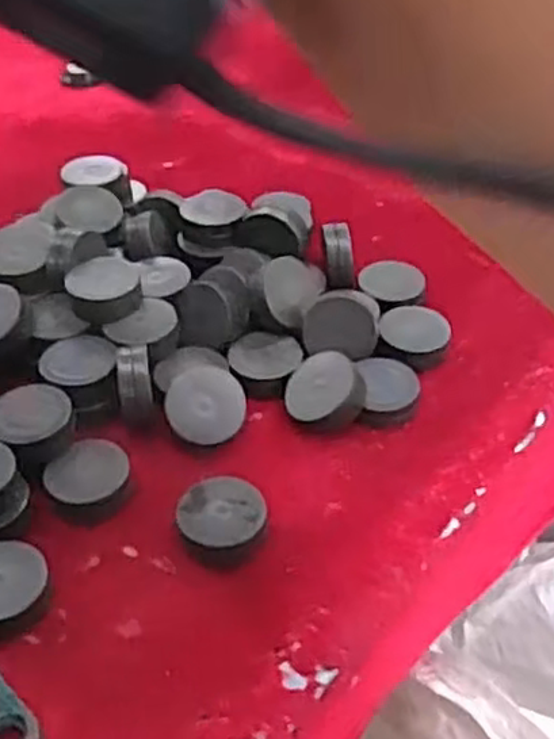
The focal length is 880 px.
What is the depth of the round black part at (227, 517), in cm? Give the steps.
Opposite edges: (174, 522), (268, 522)
Real span ≈ 3.5 cm
Apparent span = 268 − 174 = 94 px
Depth = focal length × real span / apparent span = 880 × 3.5 / 94 = 32.8 cm
